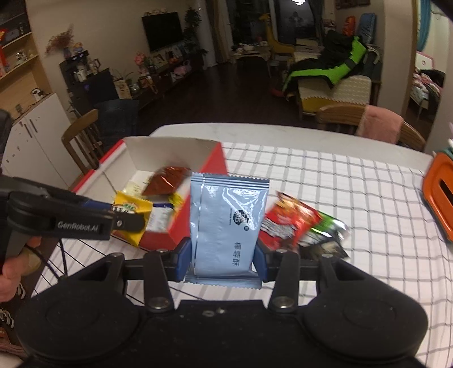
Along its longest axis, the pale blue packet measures 7.5 cm.
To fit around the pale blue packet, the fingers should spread 4.5 cm.
